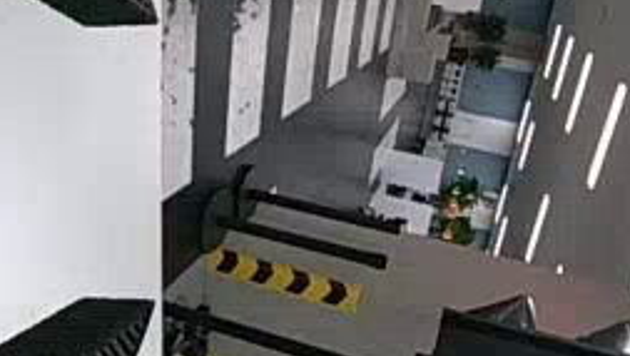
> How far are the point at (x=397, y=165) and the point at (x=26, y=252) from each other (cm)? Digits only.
742.2
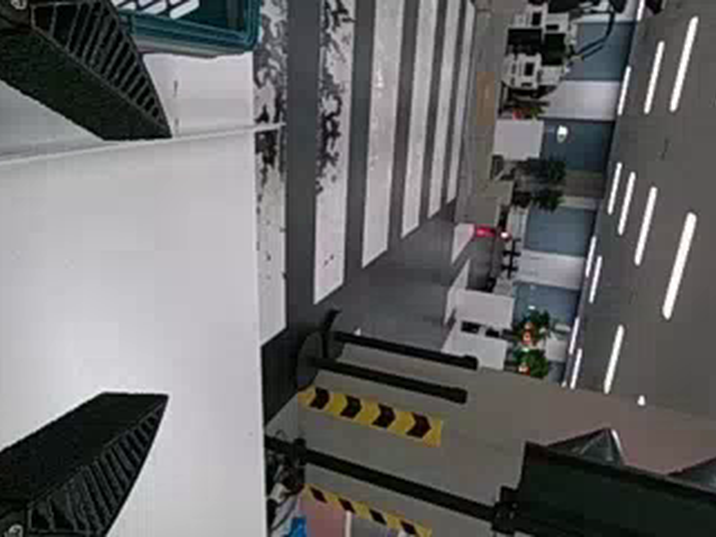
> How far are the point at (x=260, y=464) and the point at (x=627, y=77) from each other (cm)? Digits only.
1454.5
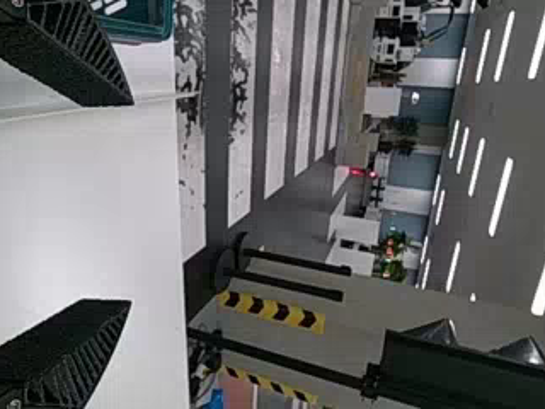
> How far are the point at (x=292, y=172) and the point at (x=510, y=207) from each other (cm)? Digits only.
342.5
